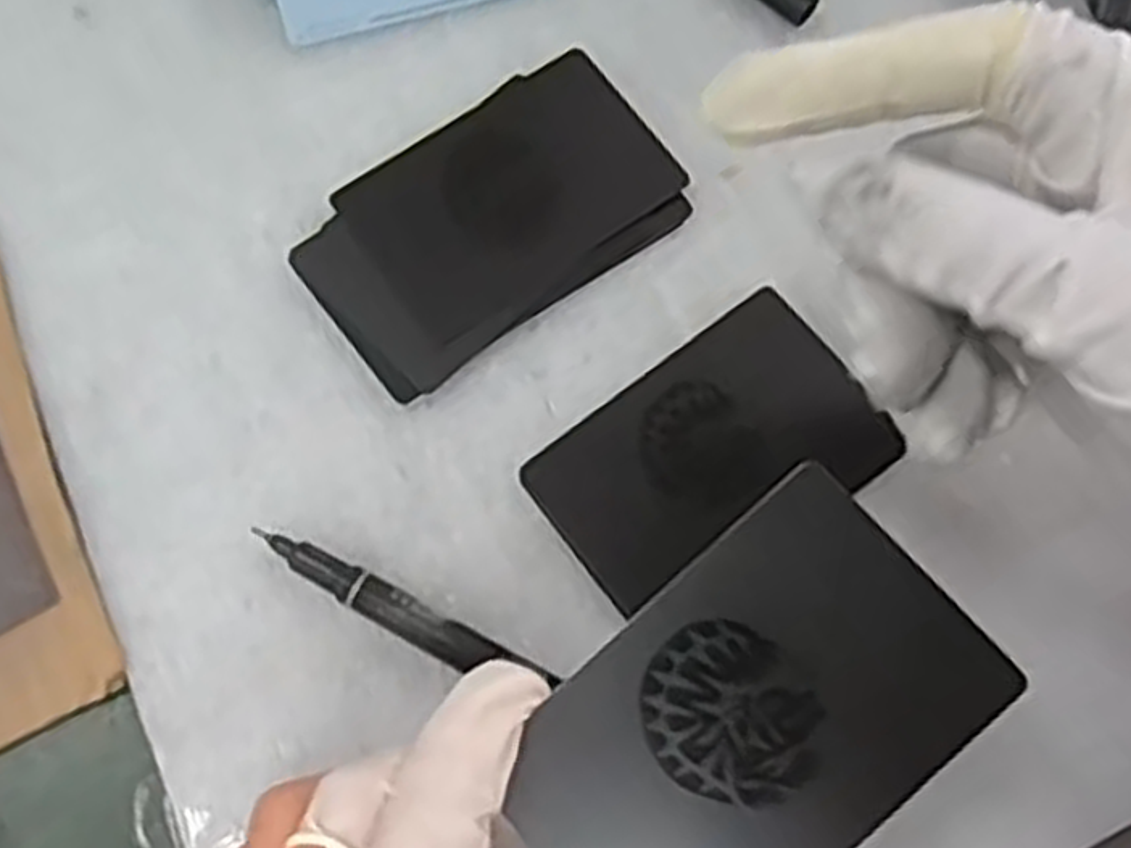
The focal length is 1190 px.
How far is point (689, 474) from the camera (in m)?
0.299
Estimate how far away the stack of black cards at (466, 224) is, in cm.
32.4
